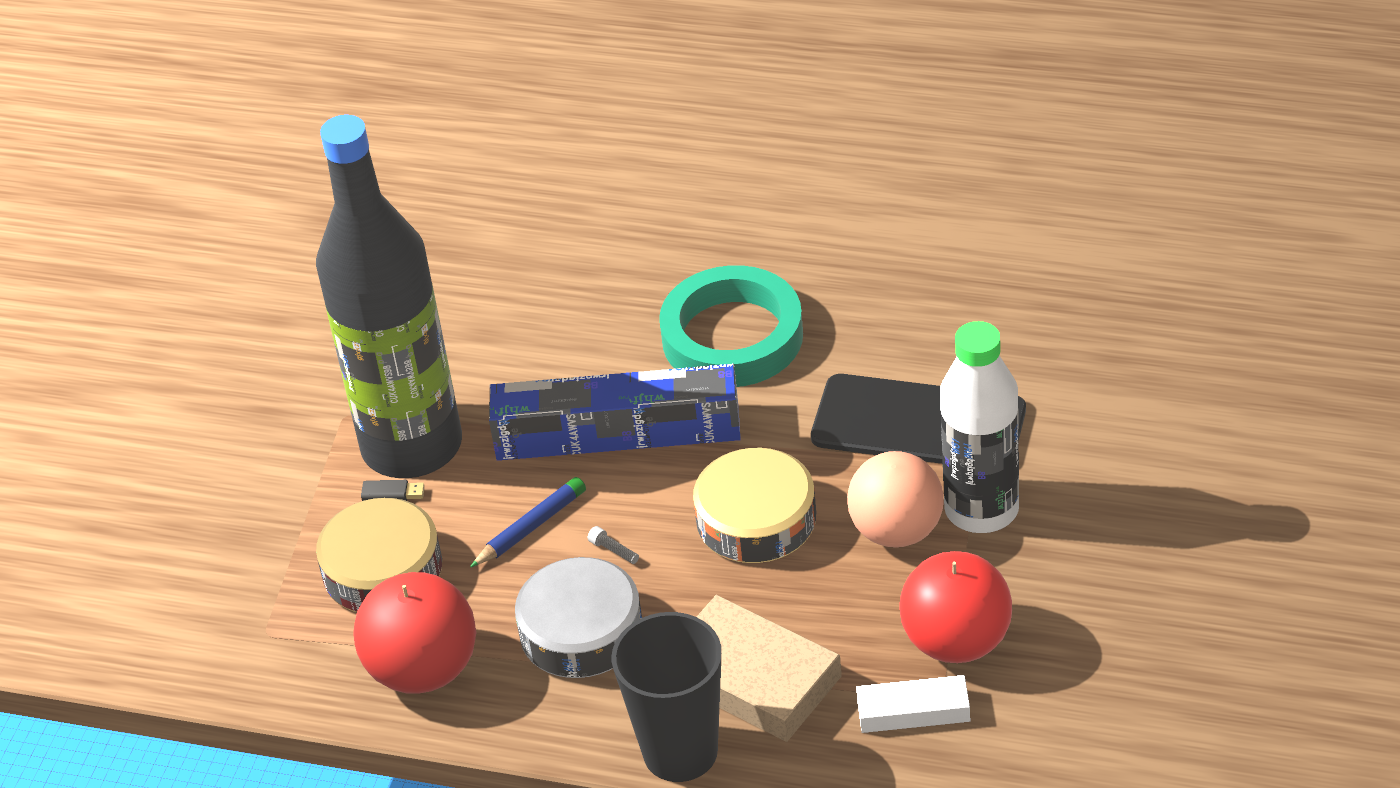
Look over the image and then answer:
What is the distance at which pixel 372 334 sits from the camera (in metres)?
2.092

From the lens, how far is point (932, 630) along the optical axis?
78.49 inches

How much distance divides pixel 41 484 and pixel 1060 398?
2.458ft

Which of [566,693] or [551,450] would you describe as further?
[551,450]

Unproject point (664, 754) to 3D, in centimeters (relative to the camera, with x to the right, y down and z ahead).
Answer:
(-2.3, 23.4, 196.0)

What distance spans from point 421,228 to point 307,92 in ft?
0.679

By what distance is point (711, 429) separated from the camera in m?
2.186

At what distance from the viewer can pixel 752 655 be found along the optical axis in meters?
2.023

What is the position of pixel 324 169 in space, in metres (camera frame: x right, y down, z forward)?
(-0.304, -0.182, 2.446)

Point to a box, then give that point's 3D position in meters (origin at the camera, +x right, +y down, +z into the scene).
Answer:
(614, 412), at (-0.061, 0.013, 2.169)

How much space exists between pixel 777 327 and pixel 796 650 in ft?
1.018

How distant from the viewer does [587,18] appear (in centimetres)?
255.4

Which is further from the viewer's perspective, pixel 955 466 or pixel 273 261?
pixel 273 261

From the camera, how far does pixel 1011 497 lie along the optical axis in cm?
210.1

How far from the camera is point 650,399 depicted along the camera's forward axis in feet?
7.123

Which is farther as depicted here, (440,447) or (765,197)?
(765,197)

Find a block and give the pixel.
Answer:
(913, 703)

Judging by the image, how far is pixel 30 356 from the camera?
7.613 ft

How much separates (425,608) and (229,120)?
646mm
